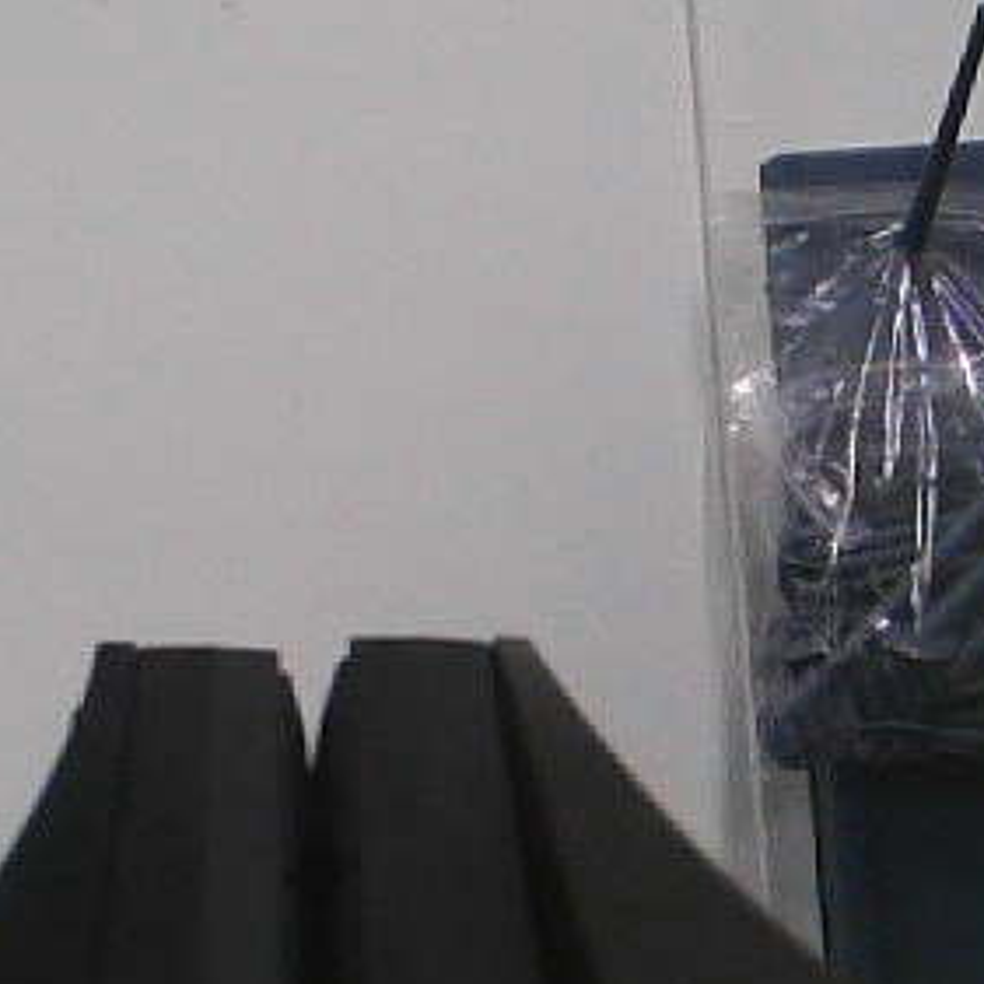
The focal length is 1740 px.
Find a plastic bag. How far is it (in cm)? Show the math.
Position in the image: (929, 428)
Edges: (935, 227), (970, 758)
Size in pixels = √((970 - 935)² + (758 - 227)²) = 532 px
True size ≈ 23.4 cm
Distance from the camera = focal length · true size / size in pixels = 1740 · 23.4 / 532 = 76.5 cm
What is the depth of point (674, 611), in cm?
82.7
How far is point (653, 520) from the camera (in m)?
0.831
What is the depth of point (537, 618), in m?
0.831
